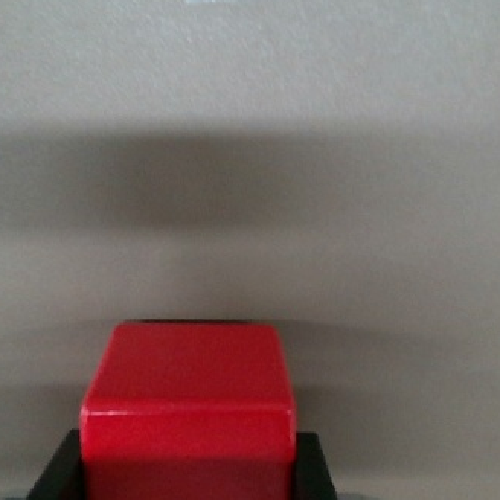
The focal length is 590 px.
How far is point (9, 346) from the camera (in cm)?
18.2
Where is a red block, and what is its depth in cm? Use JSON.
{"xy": [188, 409], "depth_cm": 13.5}
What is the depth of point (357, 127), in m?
0.169
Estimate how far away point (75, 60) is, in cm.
16.2
